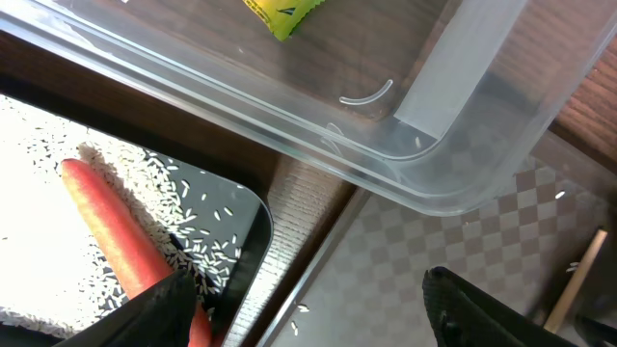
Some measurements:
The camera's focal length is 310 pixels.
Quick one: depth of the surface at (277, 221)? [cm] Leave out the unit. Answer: 20.0
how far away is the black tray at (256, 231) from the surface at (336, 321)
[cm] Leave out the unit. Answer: 9.0
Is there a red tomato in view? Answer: No.
